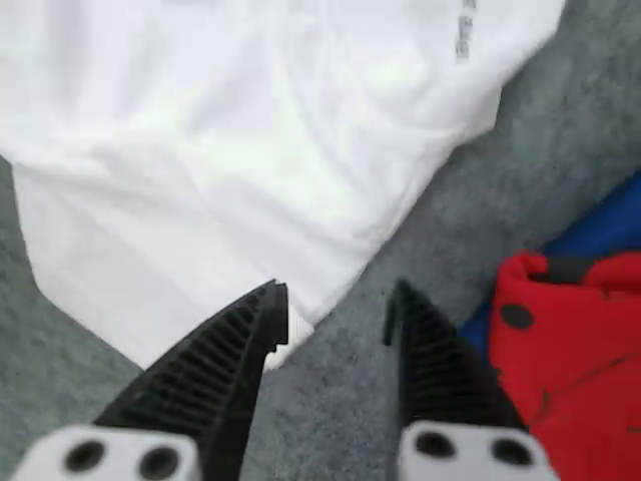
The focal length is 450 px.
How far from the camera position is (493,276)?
0.192 metres

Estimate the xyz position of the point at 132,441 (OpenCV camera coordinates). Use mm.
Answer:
(-30, 34, 75)

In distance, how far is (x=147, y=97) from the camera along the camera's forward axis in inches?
6.56

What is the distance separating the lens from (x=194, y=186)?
0.177 m

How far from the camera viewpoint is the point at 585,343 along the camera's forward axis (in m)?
0.156

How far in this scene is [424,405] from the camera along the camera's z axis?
0.087 metres

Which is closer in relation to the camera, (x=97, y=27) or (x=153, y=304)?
(x=97, y=27)

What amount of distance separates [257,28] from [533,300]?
0.435 feet

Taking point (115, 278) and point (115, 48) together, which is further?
point (115, 278)

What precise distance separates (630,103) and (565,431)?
126 mm

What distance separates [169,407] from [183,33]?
129 millimetres

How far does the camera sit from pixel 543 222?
18.5 cm

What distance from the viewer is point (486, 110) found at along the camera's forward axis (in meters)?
0.172

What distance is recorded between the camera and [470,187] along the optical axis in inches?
7.10

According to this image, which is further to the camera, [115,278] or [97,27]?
[115,278]

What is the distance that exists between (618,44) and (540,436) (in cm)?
14.7

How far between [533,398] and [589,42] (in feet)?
0.427

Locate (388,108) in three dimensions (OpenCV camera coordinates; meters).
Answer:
(0.027, -0.048, 0.170)

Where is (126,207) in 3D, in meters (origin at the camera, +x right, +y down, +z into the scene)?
(-0.074, -0.011, 0.179)

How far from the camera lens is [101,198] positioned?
177 millimetres
